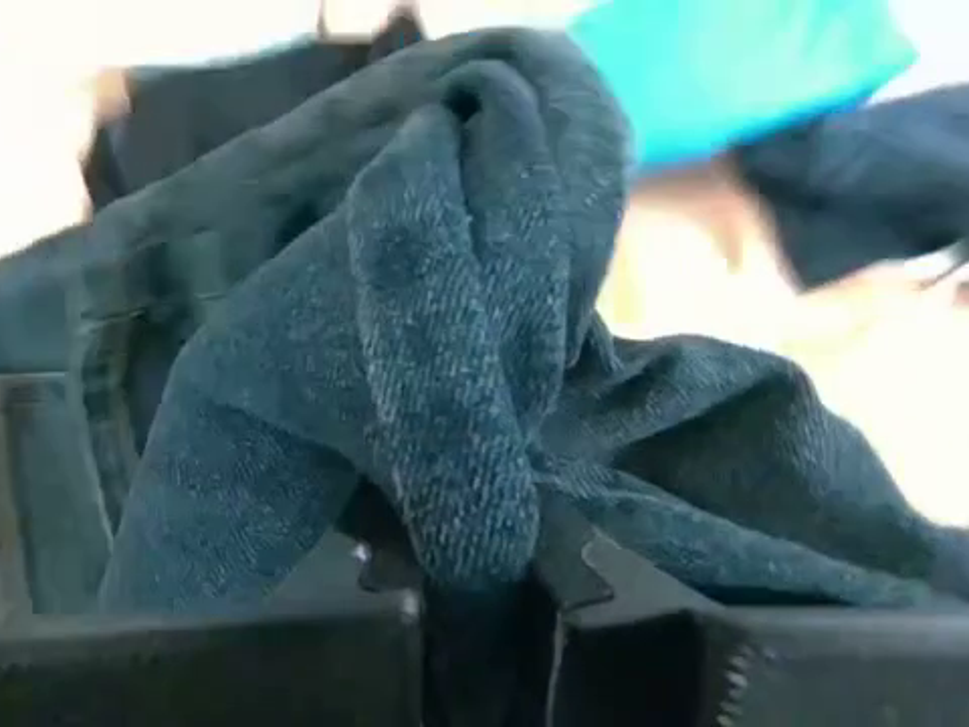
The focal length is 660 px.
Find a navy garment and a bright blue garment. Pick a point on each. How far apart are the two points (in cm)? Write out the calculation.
Navy garment: at (897, 180), depth ≈ 24.9 cm
Bright blue garment: at (721, 69), depth ≈ 26.8 cm
Offset across the image ≈ 7.7 cm
Depth offset = 26.8 − 24.9 = 1.9 cm
Total distance = √(offset across the image² + depth offset²) = √(7.7² + 1.9²) = 7.9 cm
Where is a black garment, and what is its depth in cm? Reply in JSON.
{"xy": [196, 104], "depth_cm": 35.0}
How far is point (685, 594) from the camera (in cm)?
6.2
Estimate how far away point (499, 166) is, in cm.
9.9
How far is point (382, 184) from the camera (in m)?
0.098
